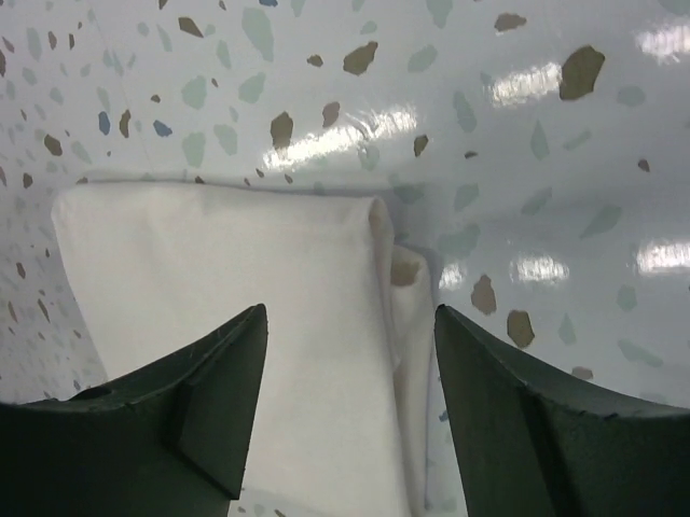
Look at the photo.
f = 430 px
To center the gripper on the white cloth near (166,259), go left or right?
Left.
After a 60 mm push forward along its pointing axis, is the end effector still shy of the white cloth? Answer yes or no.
Yes.
